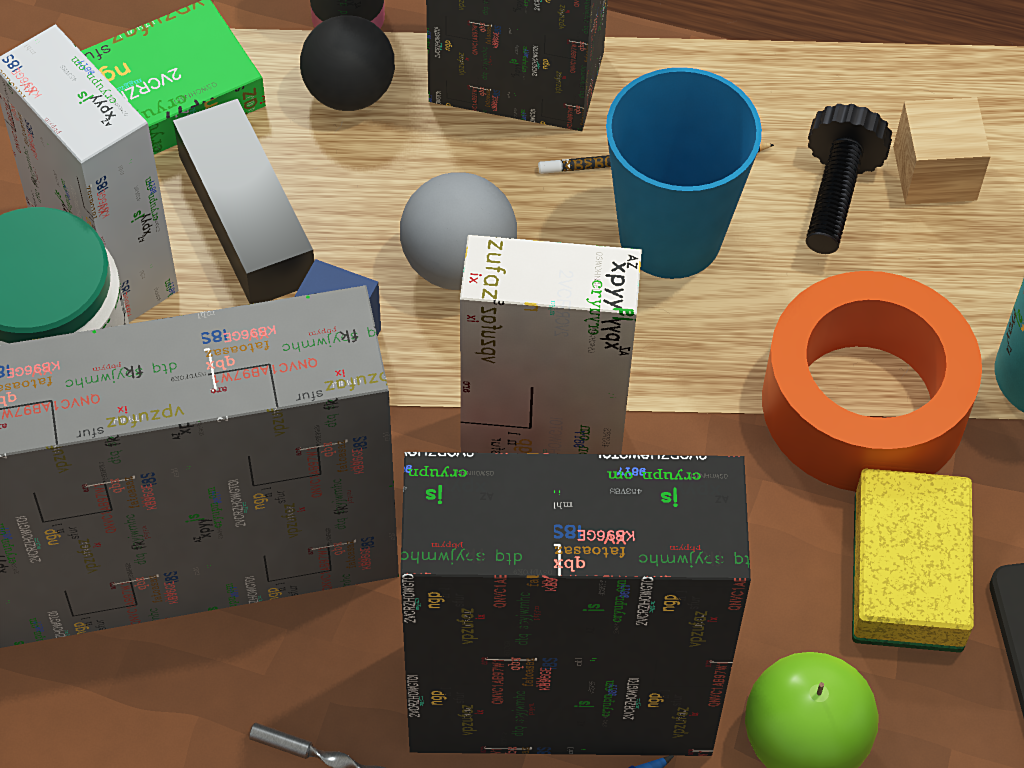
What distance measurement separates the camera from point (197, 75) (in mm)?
1417

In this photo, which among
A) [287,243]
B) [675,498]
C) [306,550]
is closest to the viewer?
[675,498]

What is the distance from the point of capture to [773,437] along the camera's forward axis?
4.342ft

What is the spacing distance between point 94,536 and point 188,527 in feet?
0.15

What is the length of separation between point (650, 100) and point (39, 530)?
0.43m

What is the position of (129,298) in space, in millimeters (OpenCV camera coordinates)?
(-215, -48, 1340)

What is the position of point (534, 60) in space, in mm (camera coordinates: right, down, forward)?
(13, -188, 1389)

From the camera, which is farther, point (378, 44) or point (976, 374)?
point (378, 44)

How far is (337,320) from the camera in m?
1.13

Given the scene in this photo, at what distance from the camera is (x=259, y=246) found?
1346 mm

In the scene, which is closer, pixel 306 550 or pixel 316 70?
pixel 306 550

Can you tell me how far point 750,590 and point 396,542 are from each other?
192mm

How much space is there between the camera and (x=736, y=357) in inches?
53.24

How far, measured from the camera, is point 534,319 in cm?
117.7

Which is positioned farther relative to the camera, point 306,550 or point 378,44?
point 378,44

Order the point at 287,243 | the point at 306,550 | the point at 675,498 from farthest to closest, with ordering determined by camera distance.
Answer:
the point at 287,243, the point at 306,550, the point at 675,498

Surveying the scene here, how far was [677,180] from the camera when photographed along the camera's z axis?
1.40 m

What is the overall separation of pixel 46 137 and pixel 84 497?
21.7 centimetres

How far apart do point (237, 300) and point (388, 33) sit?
0.21 meters

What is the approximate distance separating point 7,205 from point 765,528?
0.48 meters

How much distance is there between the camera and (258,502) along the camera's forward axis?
117.7 centimetres

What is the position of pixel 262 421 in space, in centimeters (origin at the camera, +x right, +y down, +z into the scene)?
(-11.6, 1.7, 111.4)

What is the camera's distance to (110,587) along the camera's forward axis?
4.001ft
